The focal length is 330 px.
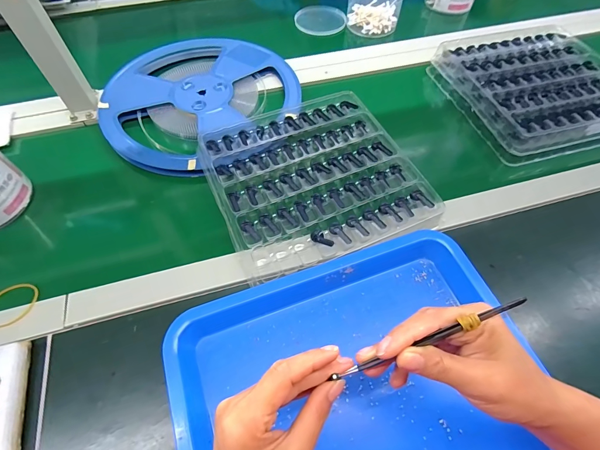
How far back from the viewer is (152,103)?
1.732 ft

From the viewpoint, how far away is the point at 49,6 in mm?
702

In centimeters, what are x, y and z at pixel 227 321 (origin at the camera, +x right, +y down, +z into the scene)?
(-7.6, 10.1, 34.3)

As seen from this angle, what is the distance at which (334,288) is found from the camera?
1.205ft

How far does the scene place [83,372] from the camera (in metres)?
0.332

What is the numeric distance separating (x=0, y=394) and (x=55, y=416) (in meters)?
0.052

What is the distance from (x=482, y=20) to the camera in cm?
130.4

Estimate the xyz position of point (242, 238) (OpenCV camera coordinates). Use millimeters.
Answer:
(-68, 16, 393)

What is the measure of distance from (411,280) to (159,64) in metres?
0.555

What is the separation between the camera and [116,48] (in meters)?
1.022

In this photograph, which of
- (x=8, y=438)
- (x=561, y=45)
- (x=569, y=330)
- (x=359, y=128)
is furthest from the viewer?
(x=561, y=45)

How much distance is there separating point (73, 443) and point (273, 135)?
0.408m

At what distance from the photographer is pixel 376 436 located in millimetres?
302

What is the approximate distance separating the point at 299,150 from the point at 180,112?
22.2 cm

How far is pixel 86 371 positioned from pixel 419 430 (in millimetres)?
332

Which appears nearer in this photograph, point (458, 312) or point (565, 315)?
point (458, 312)

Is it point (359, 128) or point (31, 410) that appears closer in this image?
point (31, 410)

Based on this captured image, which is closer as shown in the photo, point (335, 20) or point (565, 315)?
point (565, 315)

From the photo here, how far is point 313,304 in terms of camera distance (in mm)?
365

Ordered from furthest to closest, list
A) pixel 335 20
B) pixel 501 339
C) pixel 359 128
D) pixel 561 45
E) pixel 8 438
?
pixel 335 20 → pixel 561 45 → pixel 359 128 → pixel 8 438 → pixel 501 339

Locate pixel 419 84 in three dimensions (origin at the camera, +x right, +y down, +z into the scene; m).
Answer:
(0.236, -0.278, 0.646)

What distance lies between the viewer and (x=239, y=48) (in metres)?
0.607

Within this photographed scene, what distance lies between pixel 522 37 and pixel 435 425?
67.7 centimetres
